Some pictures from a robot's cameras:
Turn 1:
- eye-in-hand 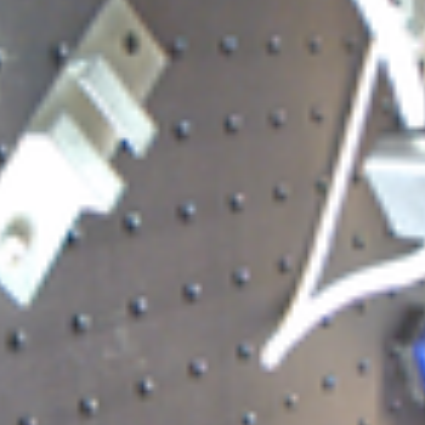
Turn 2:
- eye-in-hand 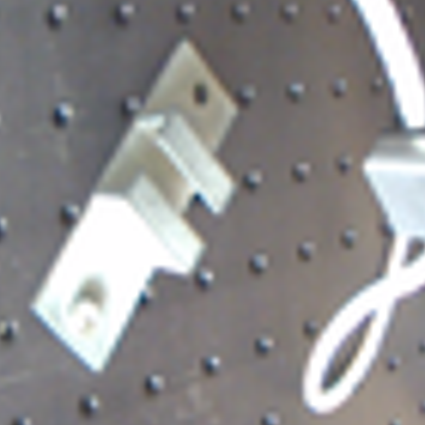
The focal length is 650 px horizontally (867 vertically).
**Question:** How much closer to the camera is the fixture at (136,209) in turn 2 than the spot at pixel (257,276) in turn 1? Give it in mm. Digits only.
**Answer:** 88

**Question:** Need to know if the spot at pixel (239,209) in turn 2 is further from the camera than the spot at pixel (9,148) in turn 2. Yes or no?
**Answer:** yes

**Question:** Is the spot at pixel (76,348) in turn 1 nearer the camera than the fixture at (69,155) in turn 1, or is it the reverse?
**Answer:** fixture at (69,155) in turn 1

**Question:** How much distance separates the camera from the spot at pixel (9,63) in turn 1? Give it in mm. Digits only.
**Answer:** 213

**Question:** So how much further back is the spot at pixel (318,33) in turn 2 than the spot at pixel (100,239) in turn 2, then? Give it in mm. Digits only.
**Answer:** 53

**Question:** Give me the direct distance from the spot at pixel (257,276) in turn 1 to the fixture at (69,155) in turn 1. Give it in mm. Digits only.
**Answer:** 108

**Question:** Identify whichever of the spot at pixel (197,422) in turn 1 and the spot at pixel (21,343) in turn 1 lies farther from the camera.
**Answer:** spot at pixel (197,422) in turn 1

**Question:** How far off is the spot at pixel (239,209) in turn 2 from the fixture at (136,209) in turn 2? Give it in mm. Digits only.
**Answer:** 63

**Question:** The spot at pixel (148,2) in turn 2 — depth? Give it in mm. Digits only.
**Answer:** 221

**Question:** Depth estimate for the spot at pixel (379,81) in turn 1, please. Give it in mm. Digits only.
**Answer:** 316

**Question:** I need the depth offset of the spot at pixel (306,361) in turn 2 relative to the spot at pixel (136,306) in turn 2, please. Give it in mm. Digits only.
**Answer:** 42

